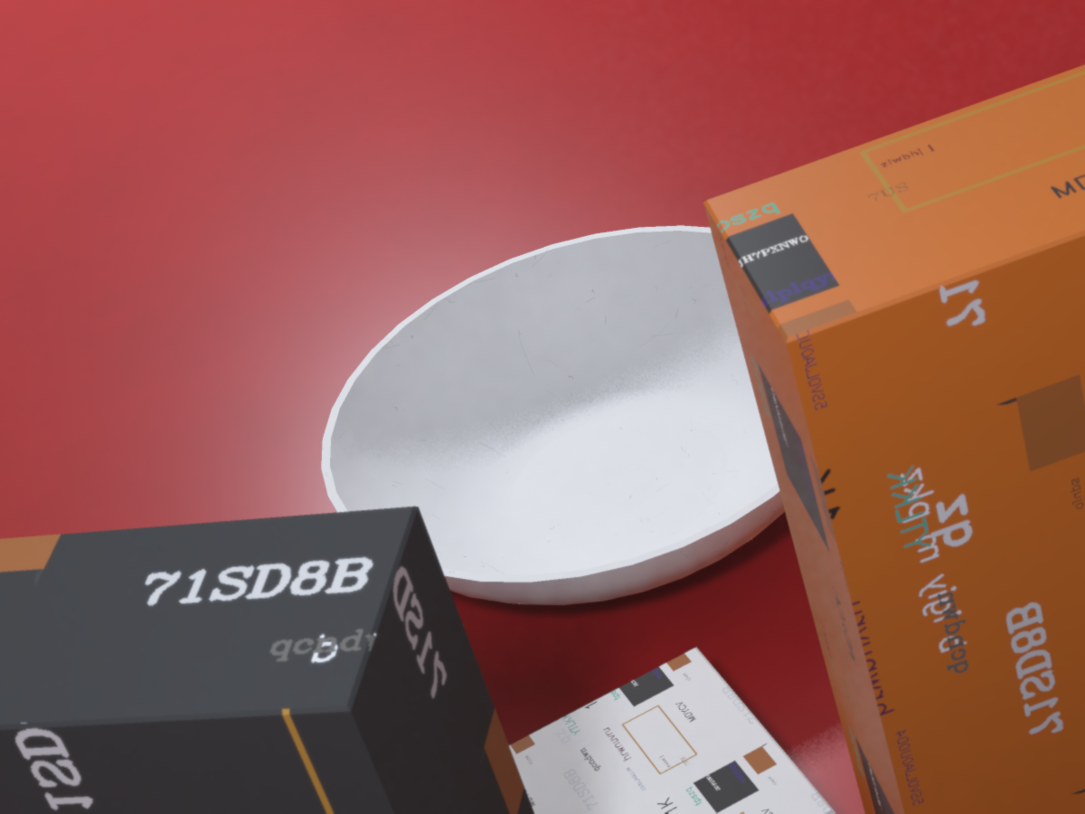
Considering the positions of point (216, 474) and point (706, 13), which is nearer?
point (216, 474)

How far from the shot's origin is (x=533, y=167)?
1040mm

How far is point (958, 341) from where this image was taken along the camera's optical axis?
0.542m

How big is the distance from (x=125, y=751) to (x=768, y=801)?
0.773 ft

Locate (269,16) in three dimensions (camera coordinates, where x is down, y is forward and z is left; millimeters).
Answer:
(-189, 1215, 132)

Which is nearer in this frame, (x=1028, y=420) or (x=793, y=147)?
(x=1028, y=420)

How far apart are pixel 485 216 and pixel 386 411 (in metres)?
0.166

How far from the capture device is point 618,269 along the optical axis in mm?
904

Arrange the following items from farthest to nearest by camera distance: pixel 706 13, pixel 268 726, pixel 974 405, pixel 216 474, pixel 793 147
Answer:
pixel 706 13
pixel 793 147
pixel 216 474
pixel 974 405
pixel 268 726

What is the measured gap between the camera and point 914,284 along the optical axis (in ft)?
1.754

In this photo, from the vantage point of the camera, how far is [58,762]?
51.7cm

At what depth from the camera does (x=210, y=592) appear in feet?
1.740

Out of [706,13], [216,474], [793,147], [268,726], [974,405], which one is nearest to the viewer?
[268,726]

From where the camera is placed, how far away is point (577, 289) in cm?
90.7

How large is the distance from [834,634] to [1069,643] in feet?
0.196

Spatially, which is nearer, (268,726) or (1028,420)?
(268,726)

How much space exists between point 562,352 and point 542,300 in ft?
0.067

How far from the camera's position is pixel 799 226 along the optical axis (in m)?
0.563

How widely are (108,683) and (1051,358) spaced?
0.215 meters

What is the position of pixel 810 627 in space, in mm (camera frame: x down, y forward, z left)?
(69, 781, -84)

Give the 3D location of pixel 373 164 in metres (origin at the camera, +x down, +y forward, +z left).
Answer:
(-0.104, 1.077, 0.072)

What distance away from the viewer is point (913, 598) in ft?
1.900

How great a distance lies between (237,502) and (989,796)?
370 mm
